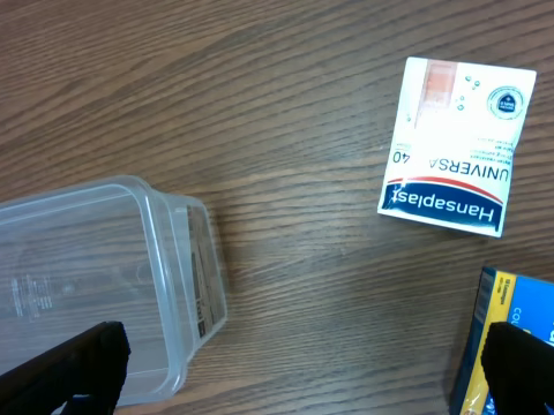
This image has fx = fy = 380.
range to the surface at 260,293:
12.1 inches
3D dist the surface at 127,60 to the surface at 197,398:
11.8 inches
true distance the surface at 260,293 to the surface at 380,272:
3.9 inches
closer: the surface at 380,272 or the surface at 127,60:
the surface at 380,272
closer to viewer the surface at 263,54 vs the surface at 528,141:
the surface at 528,141
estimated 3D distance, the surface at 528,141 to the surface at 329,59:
6.2 inches
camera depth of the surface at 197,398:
12.7 inches
